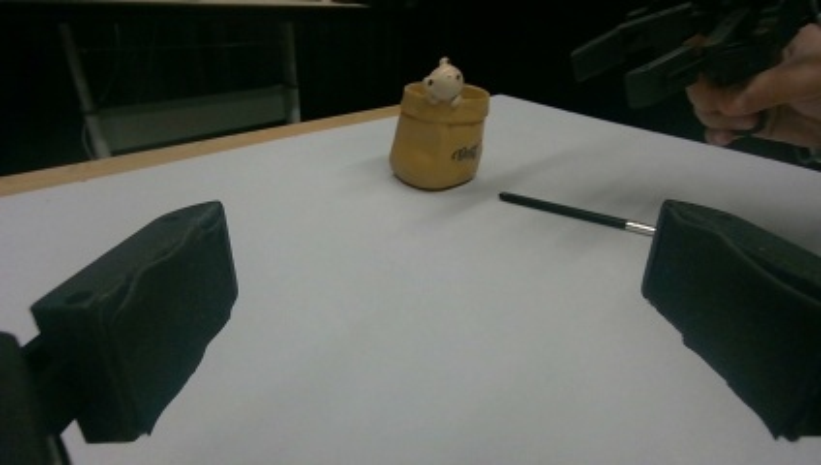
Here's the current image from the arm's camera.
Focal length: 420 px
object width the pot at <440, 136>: 2.9 in.
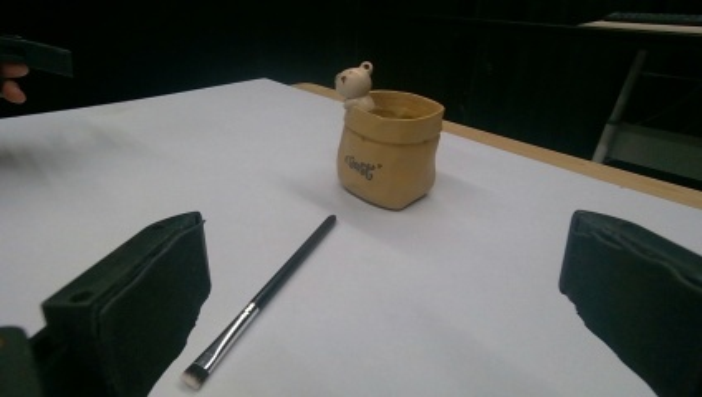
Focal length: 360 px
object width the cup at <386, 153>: 3.0 in.
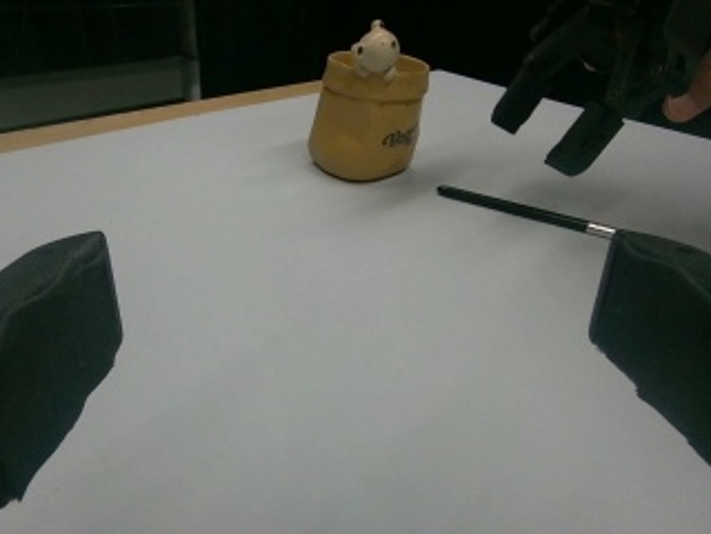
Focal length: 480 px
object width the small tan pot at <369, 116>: 2.9 in.
